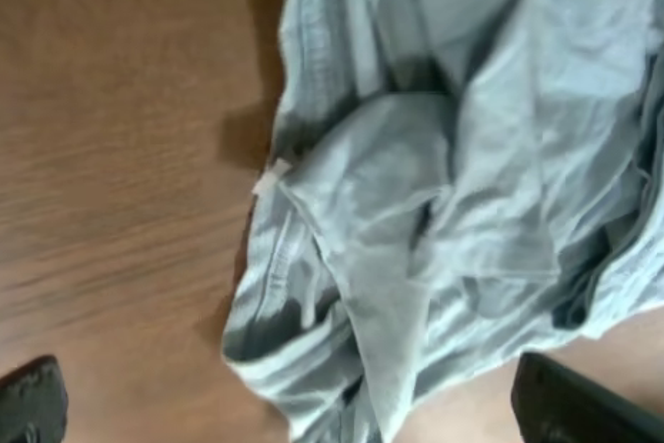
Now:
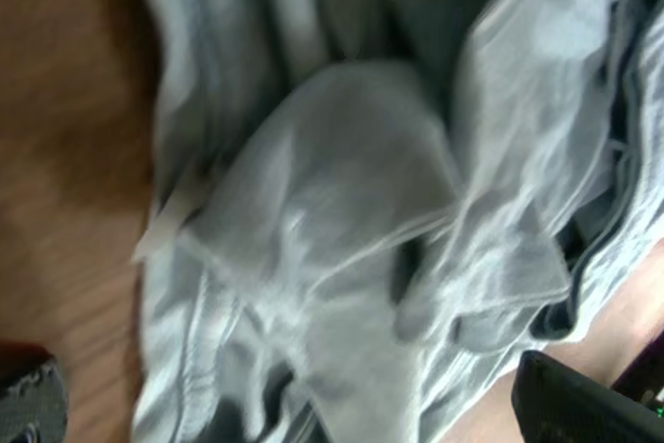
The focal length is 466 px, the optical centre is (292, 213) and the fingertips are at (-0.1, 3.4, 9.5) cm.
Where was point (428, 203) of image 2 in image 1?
[428, 186]
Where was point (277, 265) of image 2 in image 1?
[333, 209]
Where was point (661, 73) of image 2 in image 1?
out of view
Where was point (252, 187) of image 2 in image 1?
[323, 161]
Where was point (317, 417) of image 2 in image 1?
[351, 328]
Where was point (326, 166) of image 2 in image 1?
[370, 156]
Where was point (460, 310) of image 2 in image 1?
[460, 270]
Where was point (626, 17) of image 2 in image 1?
out of view
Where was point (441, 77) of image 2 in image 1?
[457, 109]
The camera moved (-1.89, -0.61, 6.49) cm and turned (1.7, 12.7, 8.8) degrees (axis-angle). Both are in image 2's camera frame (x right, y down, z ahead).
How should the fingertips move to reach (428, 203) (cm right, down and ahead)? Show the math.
Same point in image 1: (428, 186)
Lens distortion: small
Without the rotation = (428, 186) rotated by (-1.7, -12.7, -8.8) degrees = (317, 189)
Disparity in x = 317 - 428 = -111 px
Pixels from centre = 317 - 292 = 25 px
Depth = (focal length * move right - pixels from centre * move ahead) / disparity = (466 * (-1.89) - 25 * 6.49) / (-111) = (-880.74 - 162.25) / (-111) = -1042.99 / (-111) = 9.4 cm
Right of the camera = (x - centre x) * depth / focal length = (428 - 292) * 9.4 / 466 = 2.7 cm
Down from the camera = (y - centre y) * depth / focal length = (203 - 213) * 9.4 / 466 = -0.2 cm
Offset = (right, down, depth) - fingertips = (2.7, -0.2, 9.4) - (-0.1, 3.4, 9.5) = (2.8, -3.6, -0.1) cm
Between the fingers? no
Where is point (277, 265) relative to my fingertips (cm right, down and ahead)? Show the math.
Same point in image 1: (333, 209)
Lens distortion: small
Without the rotation = (333, 209) rotated by (-1.7, -12.7, -8.8) degrees = (230, 225)
Disparity in x = 230 - 277 = -47 px
Pixels from centre = 230 - 292 = -62 px
Depth = (focal length * move right - pixels from centre * move ahead) / disparity = (466 * (-1.89) - (-62) * 6.49) / (-47) = (-880.74 - (-402.38)) / (-47) = -478.36 / (-47) = 10.2 cm
Right of the camera = (x - centre x) * depth / focal length = (277 - 292) * 10.2 / 466 = -0.3 cm
Down from the camera = (y - centre y) * depth / focal length = (265 - 213) * 10.2 / 466 = 1.1 cm
Offset = (right, down, depth) - fingertips = (-0.3, 1.1, 10.2) - (-0.1, 3.4, 9.5) = (-0.2, -2.3, 0.7) cm
Between the fingers? no
